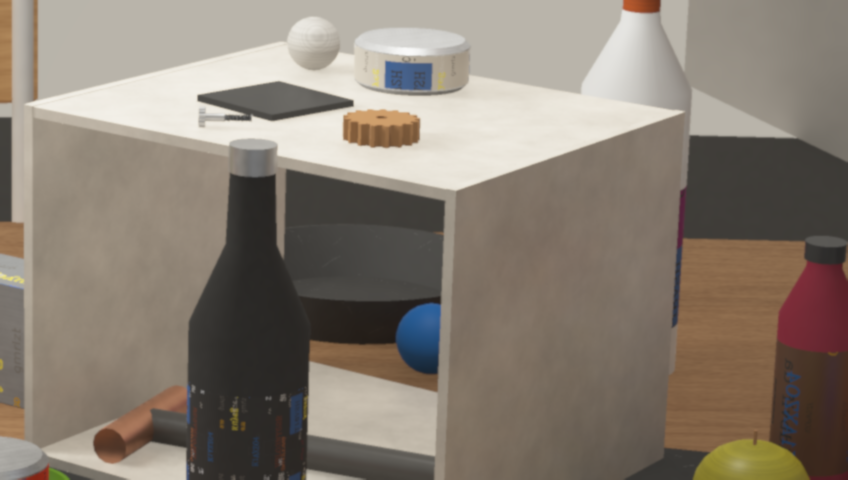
**Question:** Guess how far the bolt at <219, 117> is from the lens. I need it in cm. A rough figure will do.
**Answer:** roughly 194 cm

**Question:** Guess how far the ball at <420, 338> is from the lens. I need it in cm. A rough figure will do.
**Answer:** roughly 226 cm

**Question:** Guess how far the gear at <381, 128> is from the lens. I need it in cm. A rough figure will do.
**Answer:** roughly 190 cm

**Question:** Guess how far the can at <411, 61> is from the lens. I need it in cm. A rough figure will do.
**Answer:** roughly 205 cm

